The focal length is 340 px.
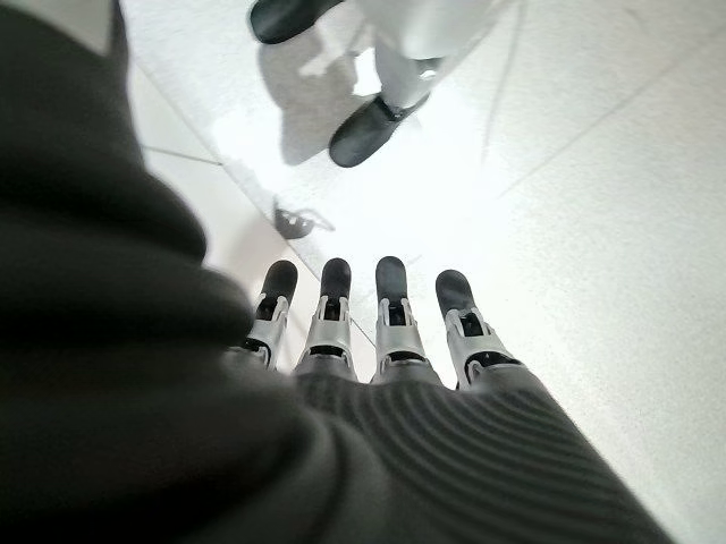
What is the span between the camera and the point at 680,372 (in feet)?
1.851

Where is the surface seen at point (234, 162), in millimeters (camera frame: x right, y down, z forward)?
(-158, -179, 536)

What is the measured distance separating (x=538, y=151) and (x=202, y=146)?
19.05 inches

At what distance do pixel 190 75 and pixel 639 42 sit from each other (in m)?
0.667

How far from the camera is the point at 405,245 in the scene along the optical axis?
553mm

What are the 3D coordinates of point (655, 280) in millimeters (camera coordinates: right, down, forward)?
(523, 9, 542)

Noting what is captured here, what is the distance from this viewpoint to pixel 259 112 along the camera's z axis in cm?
52.1

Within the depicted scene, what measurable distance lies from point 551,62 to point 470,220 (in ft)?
0.817

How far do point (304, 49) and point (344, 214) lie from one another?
25.1cm

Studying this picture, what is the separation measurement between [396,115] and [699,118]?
464 millimetres

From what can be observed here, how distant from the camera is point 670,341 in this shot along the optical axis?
1.829ft

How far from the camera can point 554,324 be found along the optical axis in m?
0.564

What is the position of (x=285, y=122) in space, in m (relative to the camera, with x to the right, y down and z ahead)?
(-0.075, -0.236, 0.522)

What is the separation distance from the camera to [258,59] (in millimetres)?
509

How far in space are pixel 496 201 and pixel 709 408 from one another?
0.539 meters

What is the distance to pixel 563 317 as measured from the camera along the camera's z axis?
56.1cm

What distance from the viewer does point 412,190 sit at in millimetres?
534

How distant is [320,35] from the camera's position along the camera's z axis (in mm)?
499
